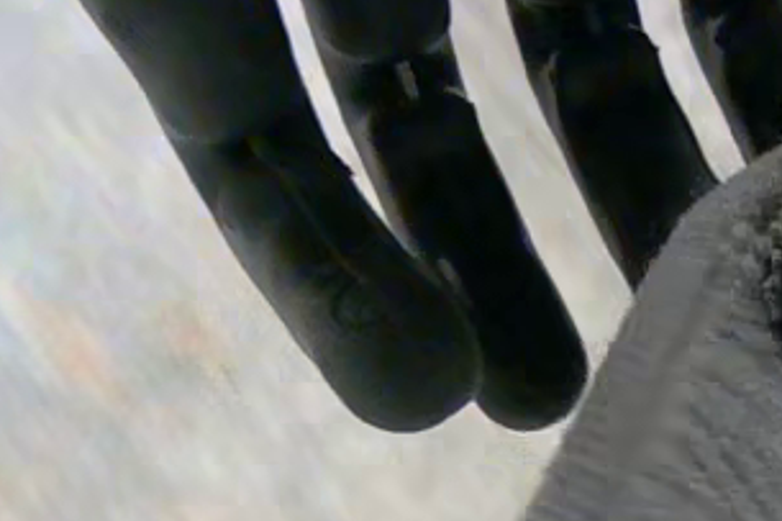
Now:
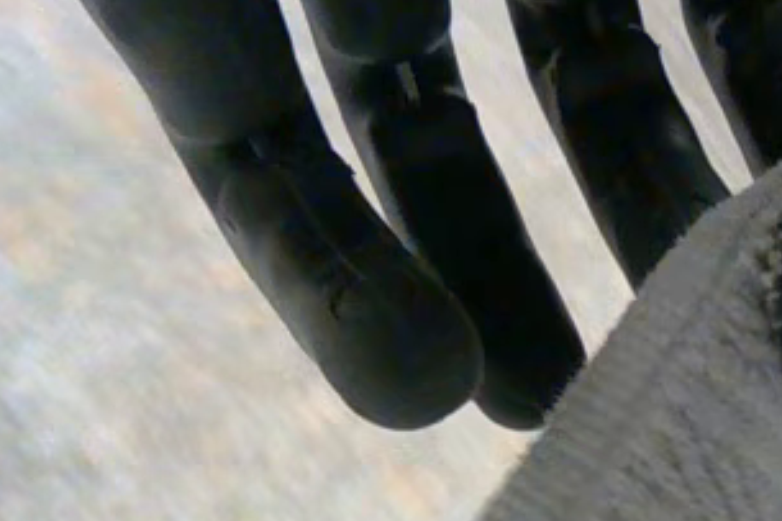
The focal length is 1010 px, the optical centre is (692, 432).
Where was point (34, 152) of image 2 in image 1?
[2, 417]
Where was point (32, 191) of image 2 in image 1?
[0, 455]
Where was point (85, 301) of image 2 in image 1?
out of view
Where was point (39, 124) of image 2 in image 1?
[7, 388]
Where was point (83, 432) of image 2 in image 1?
out of view
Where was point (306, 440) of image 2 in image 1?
out of view
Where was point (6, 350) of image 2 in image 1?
out of view
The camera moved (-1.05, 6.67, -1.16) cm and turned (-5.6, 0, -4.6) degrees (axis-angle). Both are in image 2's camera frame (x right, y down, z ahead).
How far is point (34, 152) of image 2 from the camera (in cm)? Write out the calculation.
In image 1: (2, 417)
Lens distortion: too large to triangulate
Depth ≈ 58.2 cm
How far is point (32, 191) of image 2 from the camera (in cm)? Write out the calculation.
In image 1: (0, 455)
Lens distortion: too large to triangulate
Depth ≈ 58.4 cm
